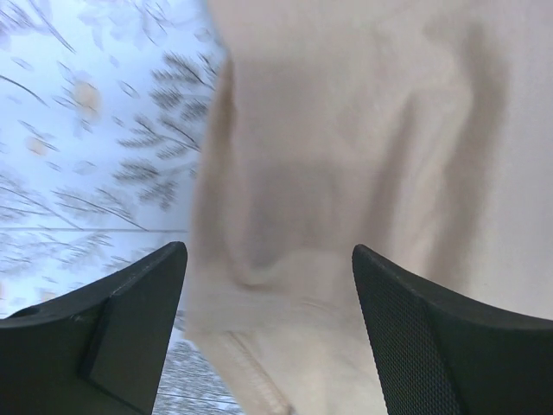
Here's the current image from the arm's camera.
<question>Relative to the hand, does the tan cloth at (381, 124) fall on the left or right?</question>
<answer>To reach the tan cloth at (381, 124), the hand has to go right.</answer>
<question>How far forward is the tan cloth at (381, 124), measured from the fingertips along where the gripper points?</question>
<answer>The approach-axis offset between the TCP and the tan cloth at (381, 124) is 5.8 centimeters.</answer>
